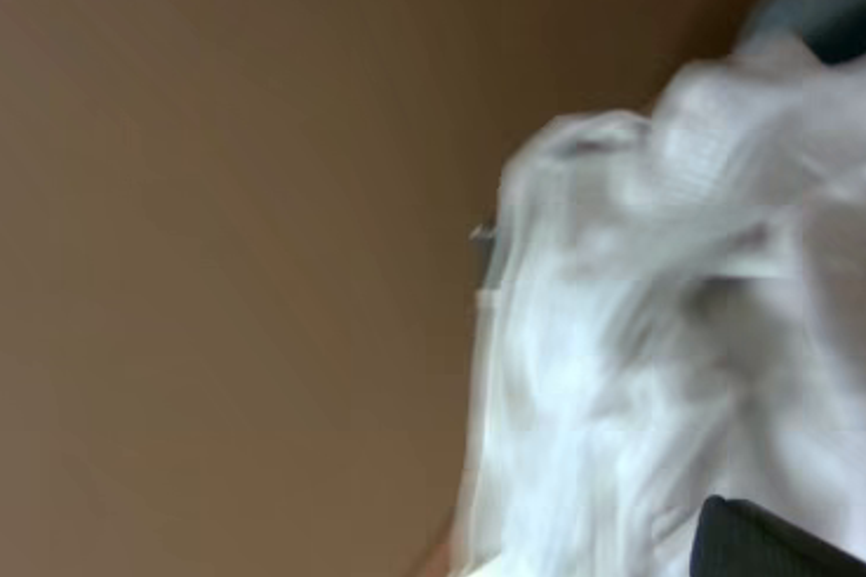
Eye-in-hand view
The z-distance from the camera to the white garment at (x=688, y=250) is 21 centimetres.
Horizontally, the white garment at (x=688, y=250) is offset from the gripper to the right.
